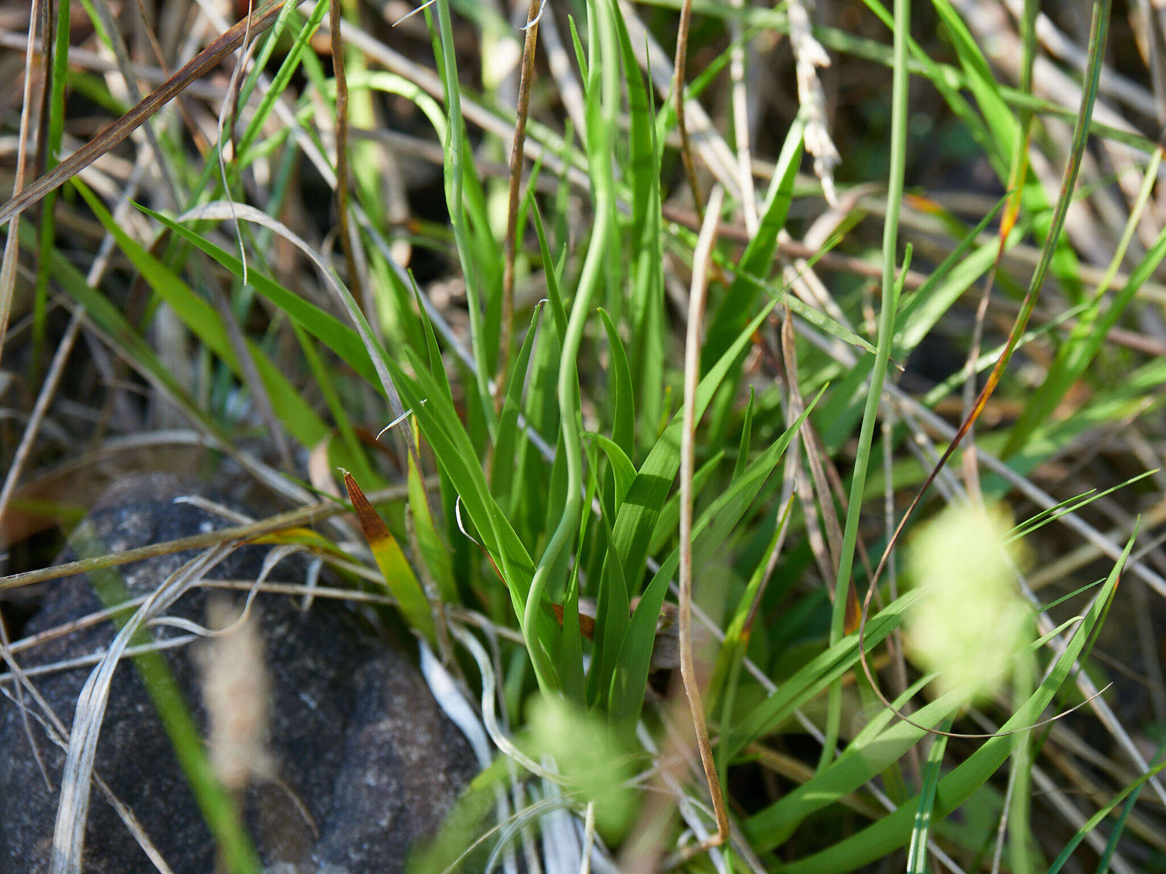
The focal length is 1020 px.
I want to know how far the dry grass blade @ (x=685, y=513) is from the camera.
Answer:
It's 20.8 centimetres away.
